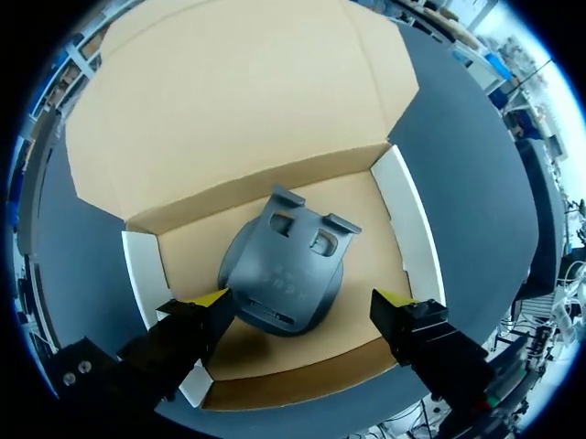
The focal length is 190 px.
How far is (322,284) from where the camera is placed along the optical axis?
129 mm

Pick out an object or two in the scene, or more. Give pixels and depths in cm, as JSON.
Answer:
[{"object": "lid", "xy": [230, 101], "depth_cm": 8.6}, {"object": "phone stand", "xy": [285, 279], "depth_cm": 12.7}]

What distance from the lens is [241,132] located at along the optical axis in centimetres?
9.5

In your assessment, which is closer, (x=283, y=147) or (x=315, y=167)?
(x=283, y=147)

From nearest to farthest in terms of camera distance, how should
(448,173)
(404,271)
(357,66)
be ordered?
(357,66)
(404,271)
(448,173)

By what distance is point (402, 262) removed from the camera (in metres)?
0.146

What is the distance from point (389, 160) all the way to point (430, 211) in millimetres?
75

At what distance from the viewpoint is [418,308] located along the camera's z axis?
69mm

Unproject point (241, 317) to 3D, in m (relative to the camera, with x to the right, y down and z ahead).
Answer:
(-0.046, 0.071, 0.132)

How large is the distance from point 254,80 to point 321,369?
201 millimetres

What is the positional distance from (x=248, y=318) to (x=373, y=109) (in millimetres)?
175

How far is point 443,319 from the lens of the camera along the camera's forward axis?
0.197ft

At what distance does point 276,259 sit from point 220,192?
0.188 ft

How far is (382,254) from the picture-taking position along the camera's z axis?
14.6 centimetres

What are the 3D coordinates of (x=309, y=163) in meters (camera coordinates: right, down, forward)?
(0.005, -0.040, 0.117)

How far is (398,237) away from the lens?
145 millimetres

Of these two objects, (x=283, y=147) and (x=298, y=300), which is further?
(x=298, y=300)

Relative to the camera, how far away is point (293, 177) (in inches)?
5.12
